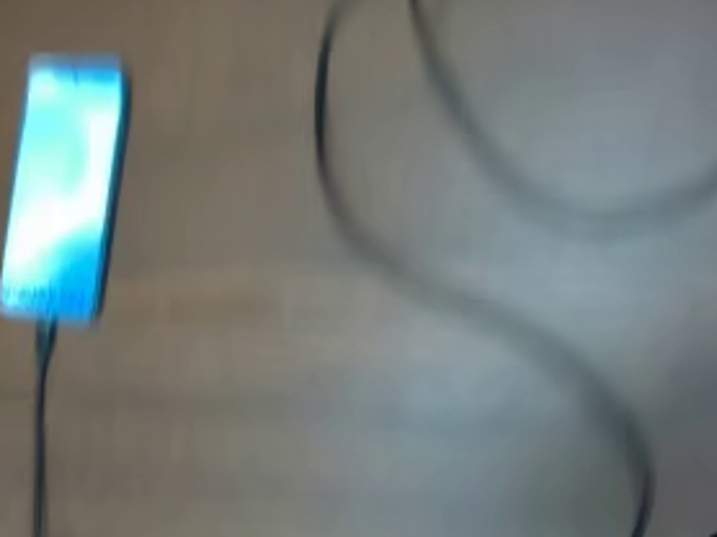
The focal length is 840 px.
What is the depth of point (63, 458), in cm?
52.7
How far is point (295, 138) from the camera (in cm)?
49.7
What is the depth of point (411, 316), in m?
0.465
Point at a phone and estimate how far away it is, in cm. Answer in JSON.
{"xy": [76, 109], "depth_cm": 53.8}
